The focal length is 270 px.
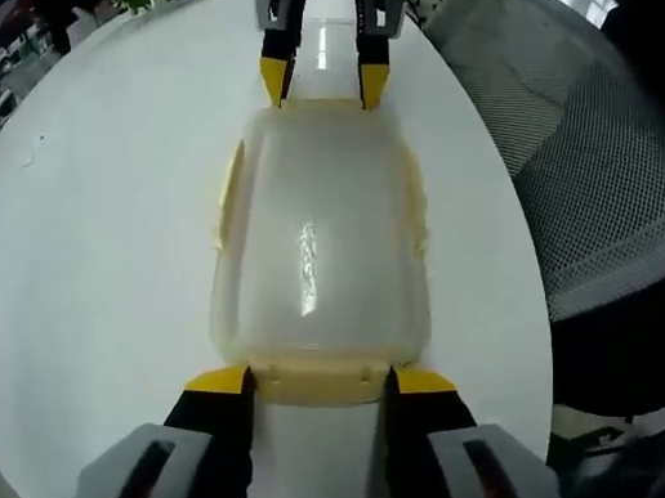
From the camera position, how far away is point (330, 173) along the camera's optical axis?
15.9 cm

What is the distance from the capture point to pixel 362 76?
16.4 centimetres

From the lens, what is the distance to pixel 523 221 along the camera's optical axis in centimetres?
15.6

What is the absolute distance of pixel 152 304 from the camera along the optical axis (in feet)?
0.43

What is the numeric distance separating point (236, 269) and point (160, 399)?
0.09m

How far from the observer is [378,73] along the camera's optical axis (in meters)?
0.16

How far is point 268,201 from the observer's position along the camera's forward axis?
0.15 meters

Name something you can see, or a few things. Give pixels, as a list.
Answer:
- clear plastic food container (317, 239)
- grey mesh chair (585, 175)

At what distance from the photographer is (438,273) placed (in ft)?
0.46

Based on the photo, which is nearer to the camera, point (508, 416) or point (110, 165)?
point (508, 416)

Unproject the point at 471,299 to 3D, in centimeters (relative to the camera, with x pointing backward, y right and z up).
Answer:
(-13.5, 7.6, -2.8)

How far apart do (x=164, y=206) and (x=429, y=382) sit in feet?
0.60

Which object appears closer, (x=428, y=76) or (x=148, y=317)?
(x=148, y=317)

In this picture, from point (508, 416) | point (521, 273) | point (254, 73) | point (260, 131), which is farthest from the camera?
point (254, 73)

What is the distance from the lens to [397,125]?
0.19m

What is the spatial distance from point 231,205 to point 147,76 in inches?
11.63

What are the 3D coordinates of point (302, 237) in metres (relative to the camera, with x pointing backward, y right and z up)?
(-0.141, -0.016, 0.006)

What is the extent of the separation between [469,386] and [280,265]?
0.12 metres
